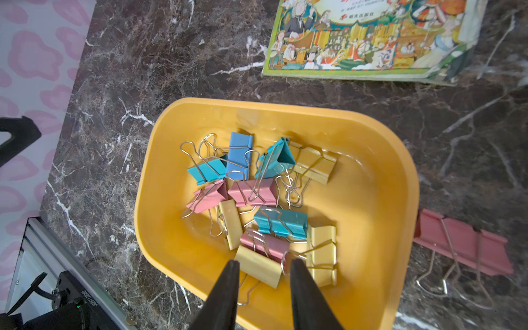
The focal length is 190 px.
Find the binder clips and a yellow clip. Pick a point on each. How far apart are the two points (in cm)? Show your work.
Binder clips: at (250, 194), depth ≈ 20.7 cm
Yellow clip: at (257, 271), depth ≈ 18.4 cm
Offset in the image plane ≈ 6.9 cm
Depth offset = 20.7 - 18.4 = 2.3 cm
Distance = √(offset in the image plane² + depth offset²) = √(6.9² + 2.3²) = 7.3 cm
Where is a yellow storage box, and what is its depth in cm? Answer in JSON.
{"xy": [371, 160], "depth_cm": 16.4}
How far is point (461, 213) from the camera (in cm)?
15.0
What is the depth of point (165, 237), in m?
0.21
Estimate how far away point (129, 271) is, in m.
0.30
